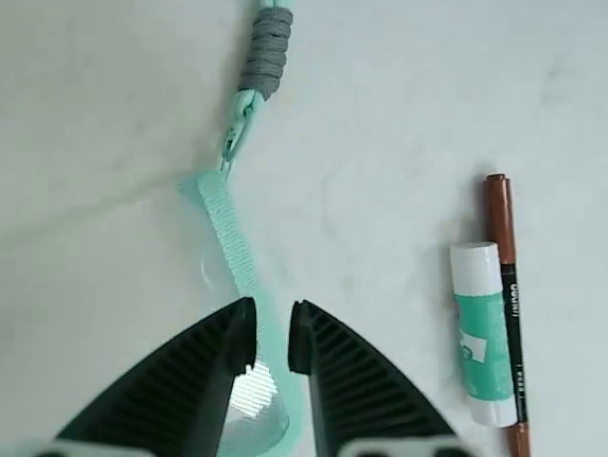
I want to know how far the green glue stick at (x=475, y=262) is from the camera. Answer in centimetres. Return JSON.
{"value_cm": 21.4}
